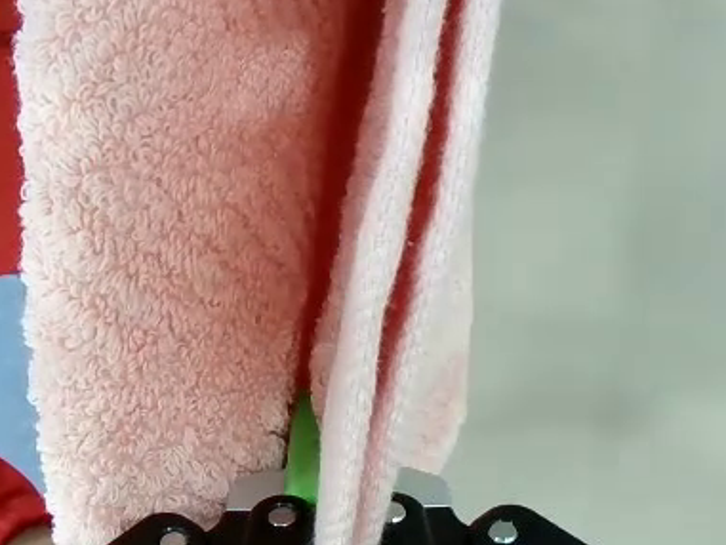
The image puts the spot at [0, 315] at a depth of 170 centimeters.
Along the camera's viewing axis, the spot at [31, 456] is 178 centimeters out.
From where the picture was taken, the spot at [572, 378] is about 51 centimeters away.
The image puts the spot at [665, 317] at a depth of 48 centimeters.
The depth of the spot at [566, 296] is 50 centimeters.
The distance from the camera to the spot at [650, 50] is 45 centimeters.
